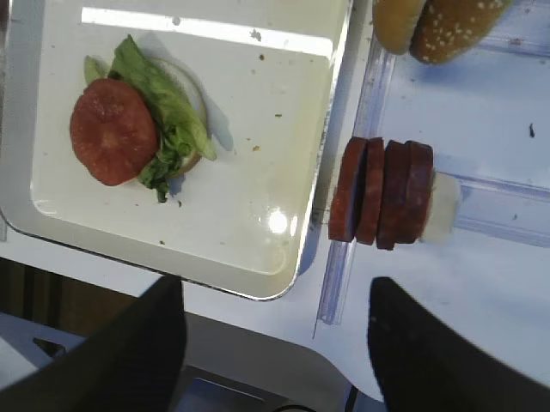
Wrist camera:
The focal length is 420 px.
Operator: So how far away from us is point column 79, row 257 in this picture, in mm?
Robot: around 362 millimetres
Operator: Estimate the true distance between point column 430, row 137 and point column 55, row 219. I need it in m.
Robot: around 0.31 metres
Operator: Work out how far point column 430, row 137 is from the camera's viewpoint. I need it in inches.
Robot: around 11 inches
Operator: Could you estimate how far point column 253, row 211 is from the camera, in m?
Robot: around 0.31 metres
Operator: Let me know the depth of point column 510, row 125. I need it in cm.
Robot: around 26 centimetres
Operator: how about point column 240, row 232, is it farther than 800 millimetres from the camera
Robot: no
